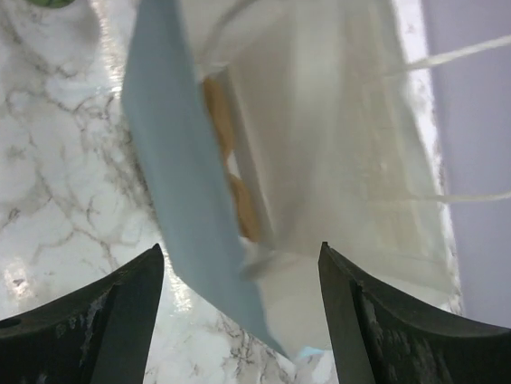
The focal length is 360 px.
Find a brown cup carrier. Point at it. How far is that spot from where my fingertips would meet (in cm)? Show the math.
Where the fingertips would meet: at (240, 258), depth ≈ 14.9 cm
Brown cup carrier: at (217, 104), depth ≈ 39.7 cm
Forward = object depth − fingertip depth = 39.7 − 14.9 = 24.8 cm
Right of the fingertips ≈ -3.6 cm
Down from the fingertips ≈ -13.8 cm
Straight-line distance = √(forward² + right² + down²) = √(24.8² + (-3.6)² + (-13.8)²) = 28.6 cm
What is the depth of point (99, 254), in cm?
38.5
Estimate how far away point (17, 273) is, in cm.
35.8
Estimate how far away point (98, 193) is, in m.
0.38
